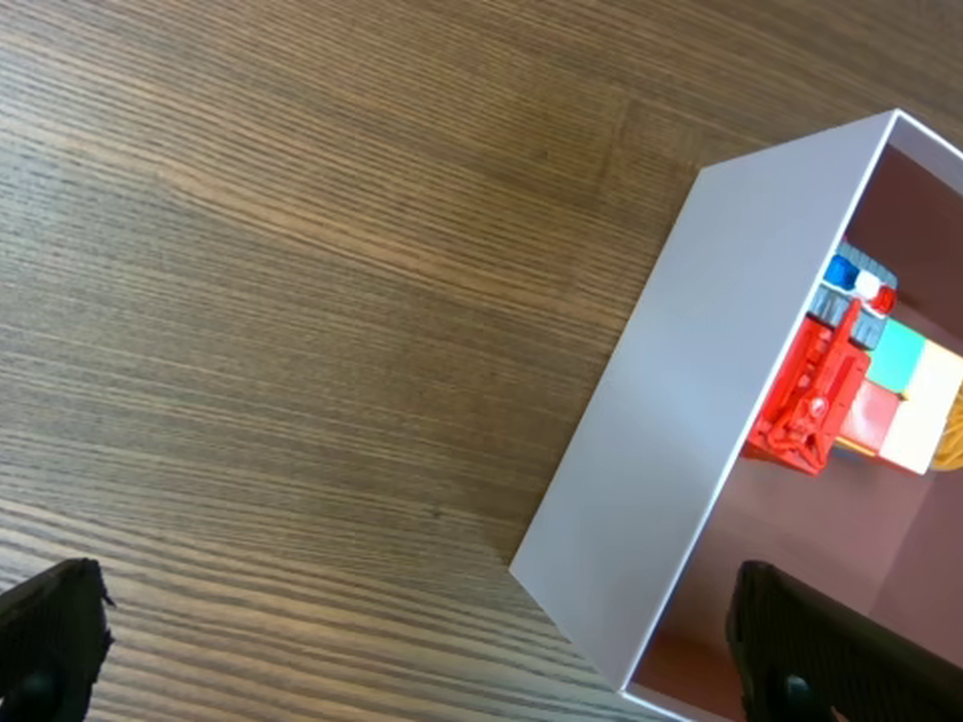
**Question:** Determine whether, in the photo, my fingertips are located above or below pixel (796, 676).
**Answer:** The fingertips appear above pixel (796, 676) in the photo.

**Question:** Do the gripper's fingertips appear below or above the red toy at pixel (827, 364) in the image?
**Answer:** The gripper's fingertips appear below the red toy at pixel (827, 364) in the image.

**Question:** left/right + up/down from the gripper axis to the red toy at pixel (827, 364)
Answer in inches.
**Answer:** Move 5.3 in to the right and 0.9 in down.

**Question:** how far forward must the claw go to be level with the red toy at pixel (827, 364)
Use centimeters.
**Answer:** 12.2 cm or so.

